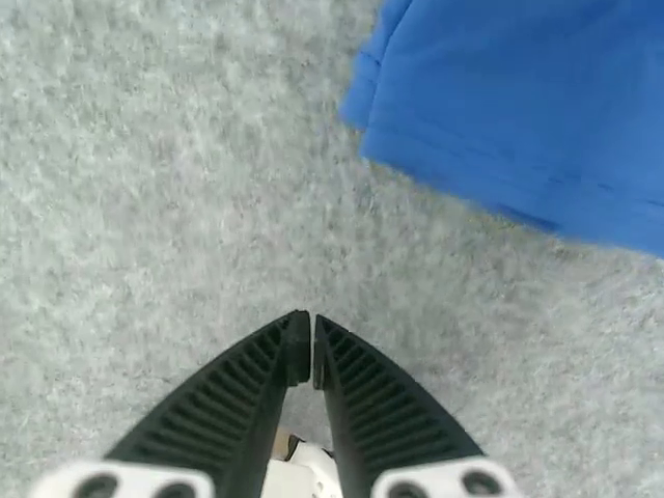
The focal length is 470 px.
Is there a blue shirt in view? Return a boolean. true
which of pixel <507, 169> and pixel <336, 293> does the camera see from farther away pixel <336, 293>
